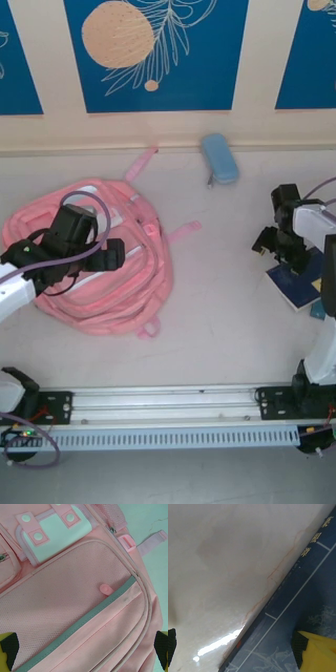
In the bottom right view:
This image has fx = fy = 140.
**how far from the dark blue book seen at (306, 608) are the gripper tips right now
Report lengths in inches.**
Around 2.0 in

